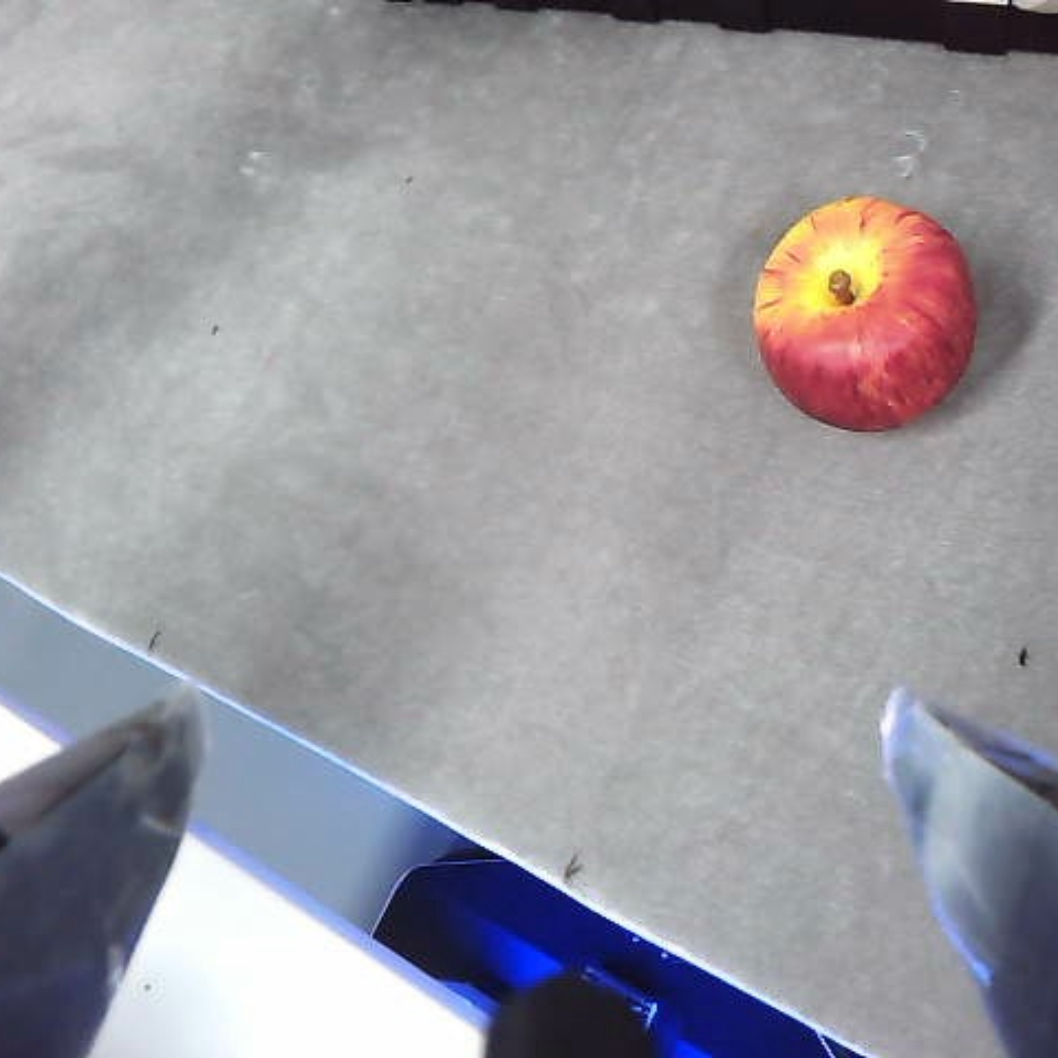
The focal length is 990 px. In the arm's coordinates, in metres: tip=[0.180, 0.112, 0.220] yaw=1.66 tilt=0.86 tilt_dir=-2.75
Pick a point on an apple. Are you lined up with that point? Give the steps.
Apple: pixel (867, 307)
Where the gripper would land, going straight down: (765, 881)
Offset right in the picture ≈ 0.053 m
Offset up in the picture ≈ 0.159 m
Picture right, in the arm's axes = (cos(yaw), sin(yaw)) = (cos(1.66), sin(1.66)) = (-0.089, 0.996)
Picture up, in the arm's axes = (-sin(yaw), cos(yaw)) = (-0.996, -0.089)
Move = offset right · picture right + offset up · picture up = 0.053 · (-0.089, 0.996) + 0.159 · (-0.996, -0.089) = (-0.163, 0.039) m
Target = tip + move = (0.180, 0.112) + (-0.163, 0.039) = (0.017, 0.151) m
Length of the move = √((-0.163)² + 0.039²) = 0.168 m
Lined up (within 0.02 m)? 0.168 ≥ 0.02, so no
